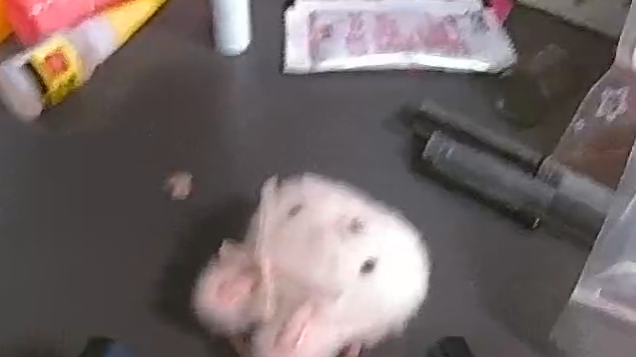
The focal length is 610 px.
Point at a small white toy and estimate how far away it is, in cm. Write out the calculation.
Position in the image: (327, 277)
Opposite edges: (245, 237), (388, 337)
Span in the image = √((388 − 245)² + (337 − 237)²) = 174 px
Actual span ≈ 3.9 cm
Depth = focal length × actual span ÷ span in the image = 610 × 3.9 ÷ 174 = 13.7 cm
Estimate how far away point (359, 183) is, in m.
0.18
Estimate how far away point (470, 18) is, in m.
0.23
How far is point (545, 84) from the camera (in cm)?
20.3
